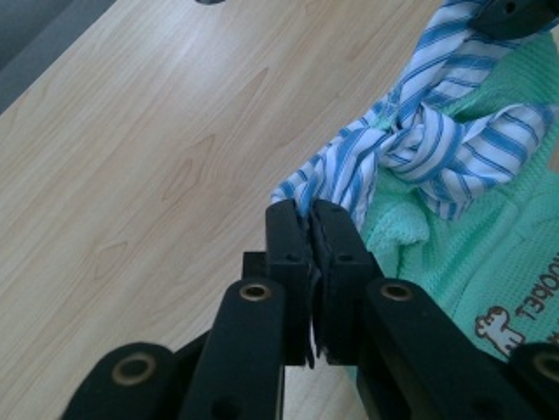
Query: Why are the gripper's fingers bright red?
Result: The gripper's fingers are not red; they are black.
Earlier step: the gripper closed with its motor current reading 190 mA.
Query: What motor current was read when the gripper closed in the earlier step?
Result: The motor current reading was 190 mA.
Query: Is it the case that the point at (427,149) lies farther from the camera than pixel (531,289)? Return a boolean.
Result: false
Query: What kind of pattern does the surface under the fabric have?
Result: Light wood grain
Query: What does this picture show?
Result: A black gripper is closed on the end of a knotted blue and white striped cloth, which lies with a green textured fabric item on a light wooden surface.
